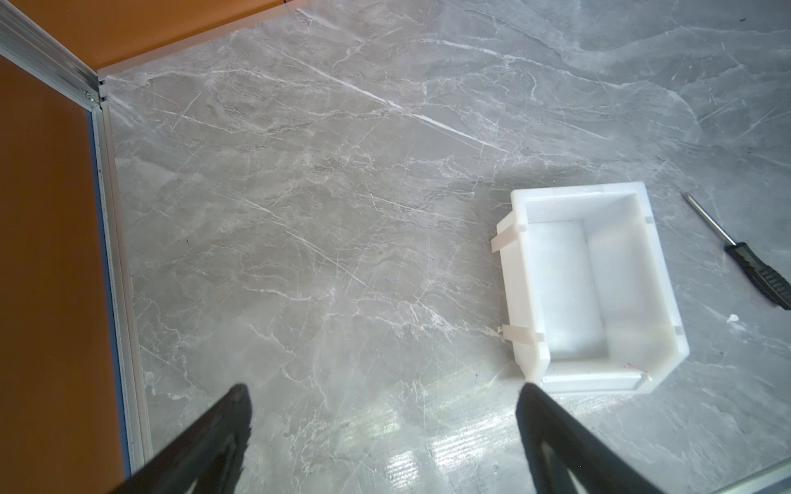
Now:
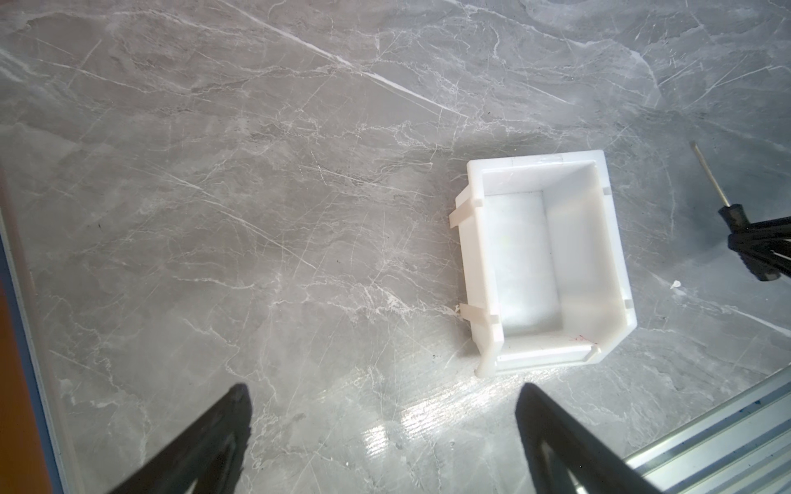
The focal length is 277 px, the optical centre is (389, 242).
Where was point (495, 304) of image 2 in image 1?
[541, 323]
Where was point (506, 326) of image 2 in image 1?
[550, 348]
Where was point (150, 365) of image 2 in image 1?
[218, 365]
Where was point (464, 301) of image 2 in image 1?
[506, 323]
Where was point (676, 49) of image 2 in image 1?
[715, 88]
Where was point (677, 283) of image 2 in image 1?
[735, 317]
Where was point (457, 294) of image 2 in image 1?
[498, 316]
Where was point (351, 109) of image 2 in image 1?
[401, 145]
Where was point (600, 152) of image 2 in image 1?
[640, 184]
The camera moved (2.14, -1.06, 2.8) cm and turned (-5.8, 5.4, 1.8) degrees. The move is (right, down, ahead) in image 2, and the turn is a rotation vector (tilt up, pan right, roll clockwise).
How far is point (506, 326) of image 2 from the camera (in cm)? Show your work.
In image 1: (550, 348)
Lens distortion: small
With the camera's turn undone = (550, 348) rotated by (5.8, -5.4, -1.8) degrees = (515, 309)
Disparity in y = 309 - 326 = -17 px
Pixels from centre = 309 - 242 = 67 px
Depth = (focal length * move down - pixels from centre * move ahead) / disparity = (277 * (-1.06) - 67 * 2.8) / (-17) = (-293.62 - 187.6) / (-17) = -481.22 / (-17) = 28.3 cm
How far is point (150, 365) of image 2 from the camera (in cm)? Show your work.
In image 1: (218, 365)
Lens distortion: small, but non-square pixels can throw off triangulation
Depth by eye ~ 27.7 cm
